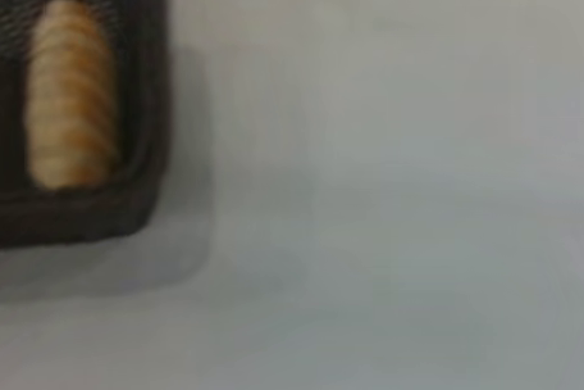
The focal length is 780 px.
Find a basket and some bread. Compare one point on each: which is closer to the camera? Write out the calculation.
Basket: at (7, 213), depth ≈ 39.9 cm
Bread: at (72, 100), depth ≈ 44.0 cm
Depths: 39.9 < 44.0
Answer: basket
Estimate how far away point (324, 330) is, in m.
0.461
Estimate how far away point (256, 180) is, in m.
0.508
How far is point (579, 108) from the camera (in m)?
0.532
